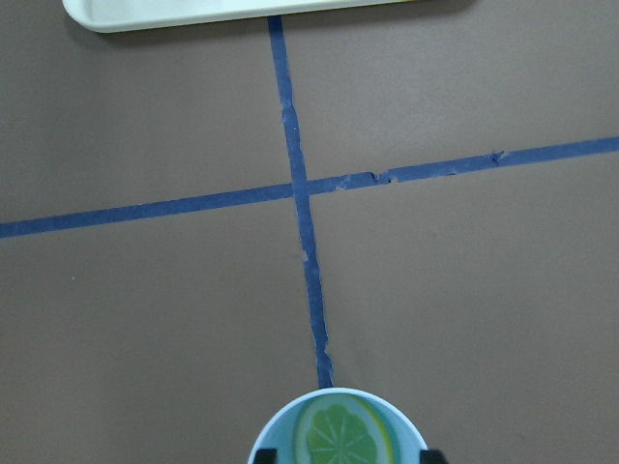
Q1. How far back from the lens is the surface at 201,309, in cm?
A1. 27.6

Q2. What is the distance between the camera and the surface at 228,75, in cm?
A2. 31.0

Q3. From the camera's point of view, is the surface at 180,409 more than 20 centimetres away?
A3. yep

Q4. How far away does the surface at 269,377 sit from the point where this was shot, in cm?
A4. 26.6

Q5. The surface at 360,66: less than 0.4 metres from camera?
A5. yep

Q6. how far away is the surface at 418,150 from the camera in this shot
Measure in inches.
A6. 11.6

